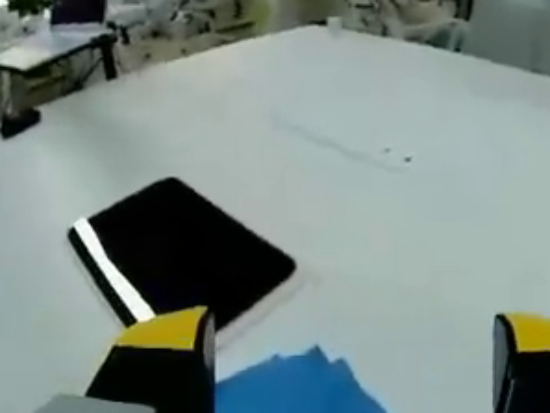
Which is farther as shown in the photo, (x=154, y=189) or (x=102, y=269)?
(x=154, y=189)

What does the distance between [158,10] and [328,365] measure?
15.681 ft

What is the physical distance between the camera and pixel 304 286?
1.107ft

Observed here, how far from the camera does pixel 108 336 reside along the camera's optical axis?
301 mm

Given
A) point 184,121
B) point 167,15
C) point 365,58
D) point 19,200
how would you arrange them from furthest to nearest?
point 167,15 → point 365,58 → point 184,121 → point 19,200

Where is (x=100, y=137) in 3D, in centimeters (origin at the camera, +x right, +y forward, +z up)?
(-29.5, 60.3, 10.3)

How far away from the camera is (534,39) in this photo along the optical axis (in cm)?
77.1

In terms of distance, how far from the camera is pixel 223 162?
1.698 ft

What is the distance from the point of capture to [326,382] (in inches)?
9.84

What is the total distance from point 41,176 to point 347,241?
450 millimetres

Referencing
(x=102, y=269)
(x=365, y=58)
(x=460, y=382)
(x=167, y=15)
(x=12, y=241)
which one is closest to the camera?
(x=460, y=382)

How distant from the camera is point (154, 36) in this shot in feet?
13.98

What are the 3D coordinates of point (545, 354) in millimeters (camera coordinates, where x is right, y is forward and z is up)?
(61, 72, -39)

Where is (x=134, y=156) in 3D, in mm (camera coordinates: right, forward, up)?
(-208, 546, 67)

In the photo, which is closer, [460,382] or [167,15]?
[460,382]

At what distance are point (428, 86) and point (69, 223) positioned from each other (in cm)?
67.3

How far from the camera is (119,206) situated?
439mm

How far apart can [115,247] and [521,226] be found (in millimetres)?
428

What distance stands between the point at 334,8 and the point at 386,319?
429.8cm

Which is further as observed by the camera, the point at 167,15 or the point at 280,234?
the point at 167,15

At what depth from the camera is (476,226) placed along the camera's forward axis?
14.66 inches

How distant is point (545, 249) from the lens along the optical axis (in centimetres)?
32.8

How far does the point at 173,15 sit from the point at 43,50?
3.96m
